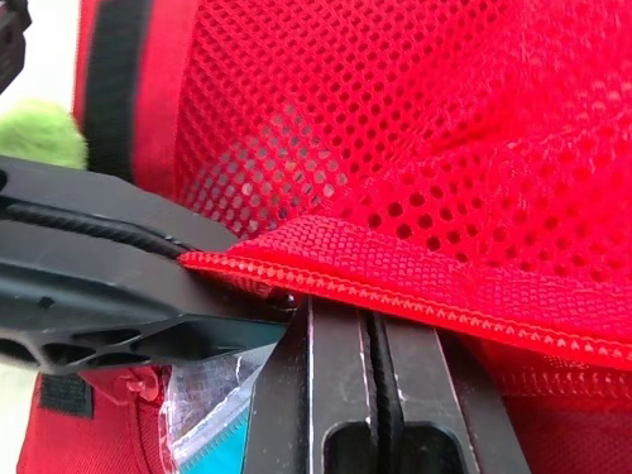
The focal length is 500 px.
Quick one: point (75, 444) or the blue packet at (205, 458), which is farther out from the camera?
Probably point (75, 444).
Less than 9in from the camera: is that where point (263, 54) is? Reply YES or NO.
YES.
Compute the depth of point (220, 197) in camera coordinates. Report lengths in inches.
Estimated at 4.9in.
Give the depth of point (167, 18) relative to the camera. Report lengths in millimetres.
Roughly 141mm.
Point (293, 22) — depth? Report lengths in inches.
The camera is 5.2in from point (293, 22).
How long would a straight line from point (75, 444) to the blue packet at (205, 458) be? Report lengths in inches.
approx 2.0in
